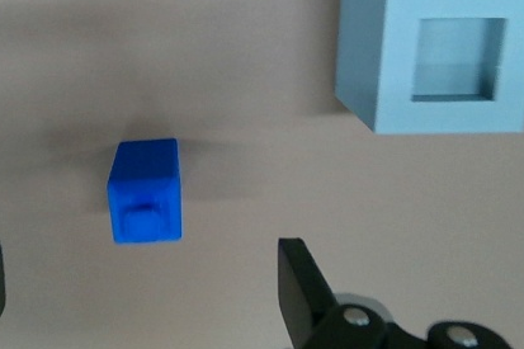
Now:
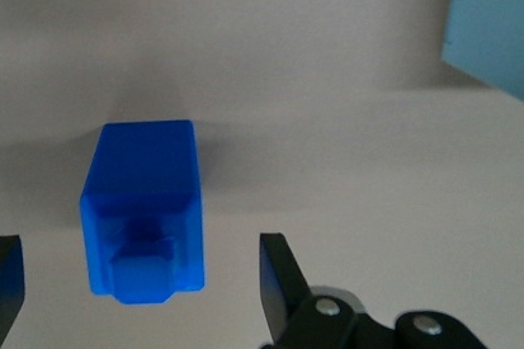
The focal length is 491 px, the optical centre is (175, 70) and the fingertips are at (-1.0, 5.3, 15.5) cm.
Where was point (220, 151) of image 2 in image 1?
[195, 157]
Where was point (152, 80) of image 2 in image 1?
[150, 112]
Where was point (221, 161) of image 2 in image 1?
[196, 164]
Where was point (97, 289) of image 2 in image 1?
[118, 239]
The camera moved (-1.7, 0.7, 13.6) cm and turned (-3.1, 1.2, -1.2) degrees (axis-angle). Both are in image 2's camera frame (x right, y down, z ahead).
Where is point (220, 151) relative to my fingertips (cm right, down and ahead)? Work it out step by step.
In image 1: (195, 157)
Lens distortion: small
Corrected for the turn = (195, 157) rotated by (3.1, -1.2, 1.2) degrees = (183, 130)
Disparity in x = 183 - 220 = -37 px
Pixels from centre = 183 - 175 = 8 px
Depth = (focal length · move right - pixels from centre · move ahead) / disparity = (491 · (-1.7) - 8 · 13.6) / (-37) = (-834.7 - 108.8) / (-37) = -943.5 / (-37) = 25.5 cm
Right of the camera = (x - centre x) · depth / focal length = (220 - 175) · 25.5 / 491 = 2.3 cm
Down from the camera = (y - centre y) · depth / focal length = (151 - 70) · 25.5 / 491 = 4.2 cm
From the fingertips = (right, down, depth) - fingertips = (2.3, 4.2, 25.5) - (-1.0, 5.3, 15.5) = (3.3, -1.1, 10.0) cm
Is that point where the fingertips would close? no
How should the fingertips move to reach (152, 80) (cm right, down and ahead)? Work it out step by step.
In image 1: (150, 112)
Lens distortion: small, but there's too little parallax to triangulate reliably
Depth by eye ≈ 23.8 cm
Right of the camera = (x - centre x) · depth / focal length = (152 - 175) · 23.8 / 491 = -1.1 cm
Down from the camera = (y - centre y) · depth / focal length = (80 - 70) · 23.8 / 491 = 0.5 cm
From the fingertips = (right, down, depth) - fingertips = (-1.1, 0.5, 23.8) - (-1.0, 5.3, 15.5) = (-0.1, -4.8, 8.3) cm
Is that point where the fingertips would close? no
